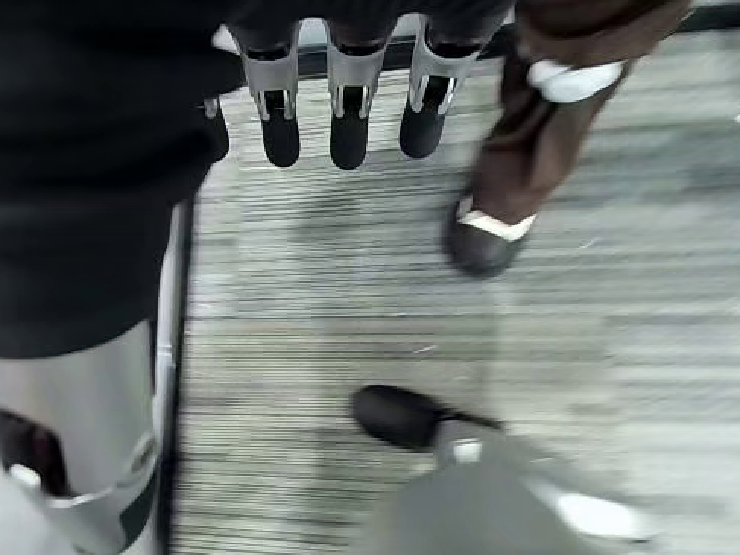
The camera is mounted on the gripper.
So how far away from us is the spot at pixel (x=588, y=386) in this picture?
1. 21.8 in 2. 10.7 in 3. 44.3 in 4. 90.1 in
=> 1
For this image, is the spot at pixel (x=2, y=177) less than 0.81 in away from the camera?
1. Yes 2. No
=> 2
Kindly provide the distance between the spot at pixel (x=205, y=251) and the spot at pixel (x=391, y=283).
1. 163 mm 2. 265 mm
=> 2
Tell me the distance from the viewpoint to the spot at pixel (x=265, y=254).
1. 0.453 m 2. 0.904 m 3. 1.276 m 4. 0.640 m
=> 4
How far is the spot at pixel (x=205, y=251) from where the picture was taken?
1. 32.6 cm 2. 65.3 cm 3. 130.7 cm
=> 2
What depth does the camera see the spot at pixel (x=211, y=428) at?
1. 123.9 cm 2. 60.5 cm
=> 2
